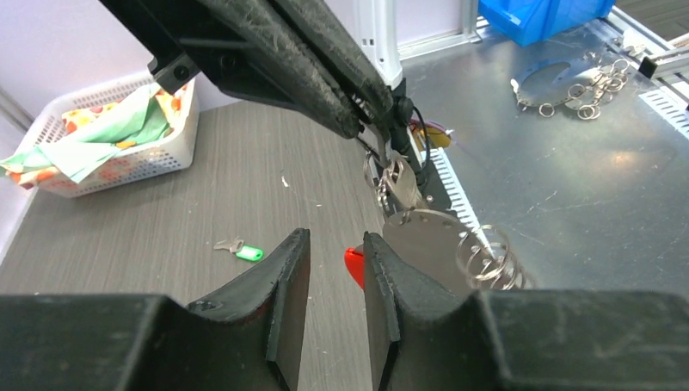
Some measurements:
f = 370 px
Looking at pixel [203, 133] and pixel [335, 189], what sits nearer the lens is pixel [335, 189].
The distance from the camera to pixel [109, 159] is 63.3 centimetres.
The camera is separated from pixel [139, 196] by 71.1 centimetres.
As far as I can tell, pixel [153, 244] is 63.1 centimetres from the camera.
The depth of pixel [245, 183] is 67.8 centimetres.
The scene depth at pixel [361, 116] is 9.9 centimetres.
